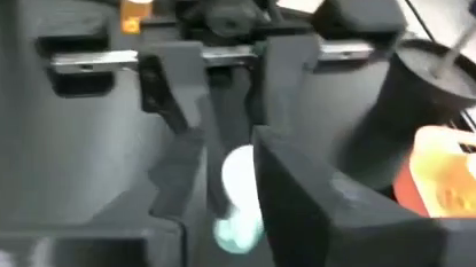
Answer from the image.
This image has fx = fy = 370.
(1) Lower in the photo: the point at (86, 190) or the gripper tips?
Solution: the point at (86, 190)
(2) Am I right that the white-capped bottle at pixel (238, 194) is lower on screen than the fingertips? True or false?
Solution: true
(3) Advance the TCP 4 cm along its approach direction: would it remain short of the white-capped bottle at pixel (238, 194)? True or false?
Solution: false
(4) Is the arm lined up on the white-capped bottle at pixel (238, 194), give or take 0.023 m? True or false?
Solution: false
